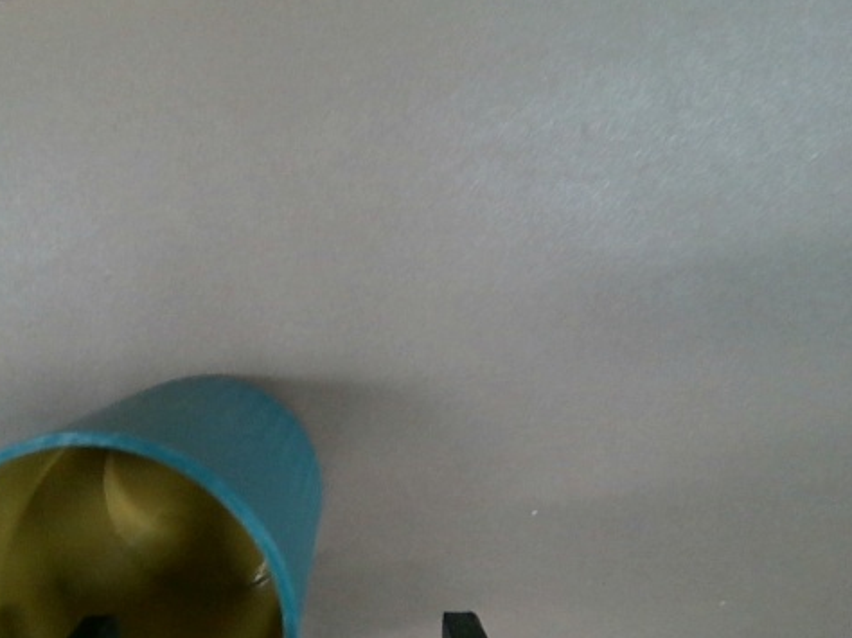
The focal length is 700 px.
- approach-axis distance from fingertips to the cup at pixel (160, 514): 6.4 centimetres.
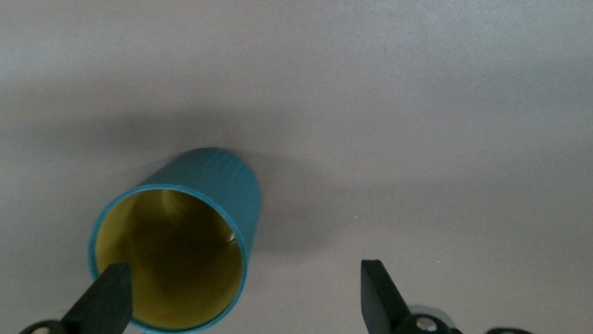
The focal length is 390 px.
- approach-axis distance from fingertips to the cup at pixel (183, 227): 11.9 centimetres.
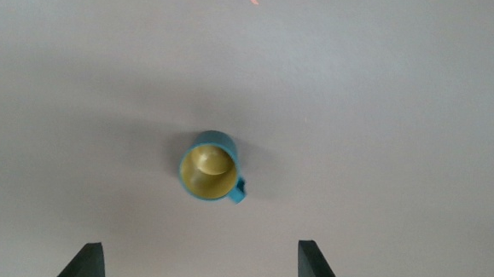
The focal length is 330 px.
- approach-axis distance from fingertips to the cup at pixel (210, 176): 35.9 centimetres.
